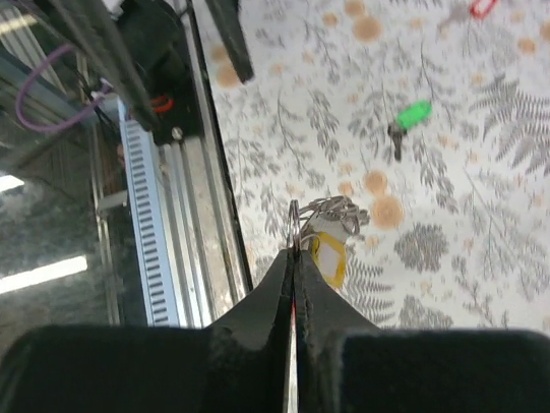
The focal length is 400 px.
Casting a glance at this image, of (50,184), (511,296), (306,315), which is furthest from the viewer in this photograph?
(50,184)

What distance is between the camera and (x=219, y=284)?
1.634 ft

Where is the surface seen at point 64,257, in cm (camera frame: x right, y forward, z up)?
(-28.1, 54.6, -6.9)

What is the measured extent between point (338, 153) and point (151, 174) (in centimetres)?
25.3

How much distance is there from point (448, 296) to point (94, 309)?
43.8cm

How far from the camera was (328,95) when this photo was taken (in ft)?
1.745

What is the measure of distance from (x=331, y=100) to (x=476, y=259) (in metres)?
0.270

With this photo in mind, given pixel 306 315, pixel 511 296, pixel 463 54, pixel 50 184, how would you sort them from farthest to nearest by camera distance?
pixel 50 184, pixel 463 54, pixel 511 296, pixel 306 315

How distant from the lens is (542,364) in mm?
31

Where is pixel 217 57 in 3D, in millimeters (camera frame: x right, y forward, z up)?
(-83, 578, 215)

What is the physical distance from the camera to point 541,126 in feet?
1.542

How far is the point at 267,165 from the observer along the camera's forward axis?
0.524 metres

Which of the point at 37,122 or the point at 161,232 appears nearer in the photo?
the point at 161,232

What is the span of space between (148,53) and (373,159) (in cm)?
29.6

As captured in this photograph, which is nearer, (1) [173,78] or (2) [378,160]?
(2) [378,160]

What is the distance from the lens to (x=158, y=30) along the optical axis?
456 mm

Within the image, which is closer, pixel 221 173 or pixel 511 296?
pixel 511 296

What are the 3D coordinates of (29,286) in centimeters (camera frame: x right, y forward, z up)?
(-32.6, 54.5, -10.7)

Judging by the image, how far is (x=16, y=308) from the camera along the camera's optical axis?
1.774ft

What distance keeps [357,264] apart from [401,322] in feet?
0.269

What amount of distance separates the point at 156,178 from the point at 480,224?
1.373 feet

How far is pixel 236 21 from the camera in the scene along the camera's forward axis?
4.88 inches

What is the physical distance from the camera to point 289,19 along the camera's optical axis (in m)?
0.571
